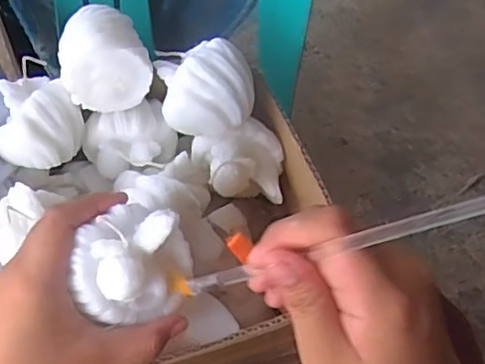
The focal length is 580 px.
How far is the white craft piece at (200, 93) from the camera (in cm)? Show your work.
Endpoints: (215, 38), (215, 137)
Real size: about 7.1 cm
Size in pixels = 137 - 38 = 99 px
Depth = focal length * real size / size in pixels = 580 * 7.1 / 99 = 41.6 cm
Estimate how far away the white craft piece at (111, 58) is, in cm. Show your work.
Endpoints: (105, 5), (105, 112)
Real size: about 7.6 cm
Size in pixels = 112 - 5 = 107 px
Depth = focal length * real size / size in pixels = 580 * 7.6 / 107 = 41.2 cm
